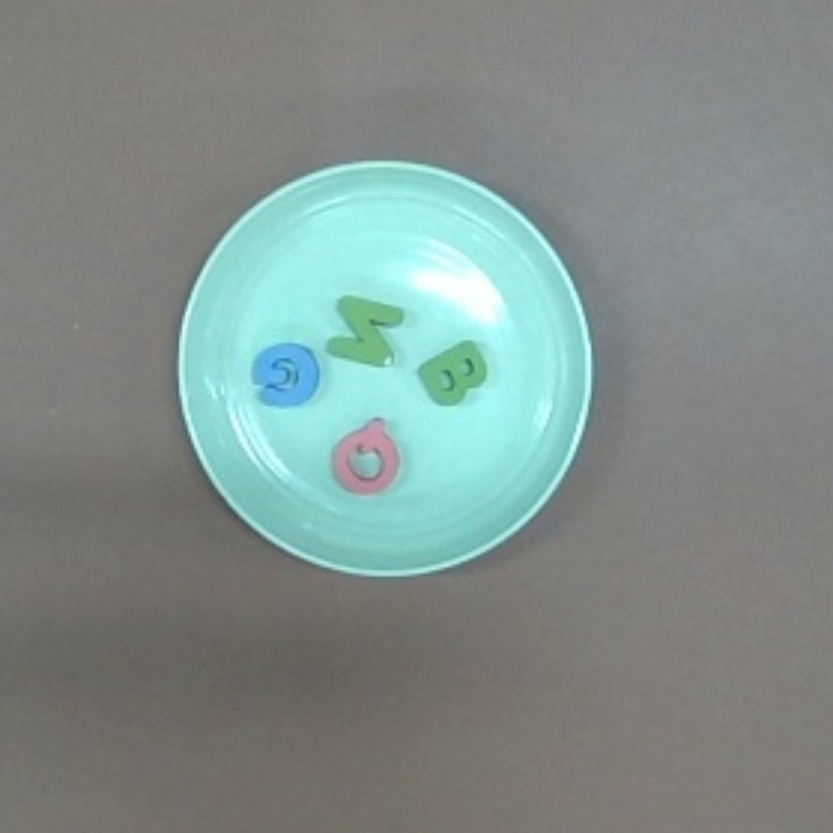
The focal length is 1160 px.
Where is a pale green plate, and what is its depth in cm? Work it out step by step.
Pixel: (383, 332)
Opposite edges: (385, 162), (385, 574)
Apparent span = 574 - 162 = 412 px
Actual span ≈ 19.9 cm
Distance = focal length * actual span / apparent span = 1160 * 19.9 / 412 = 56.0 cm
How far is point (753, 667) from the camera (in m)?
0.60
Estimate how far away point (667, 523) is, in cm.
58.9
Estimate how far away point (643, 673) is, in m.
0.60
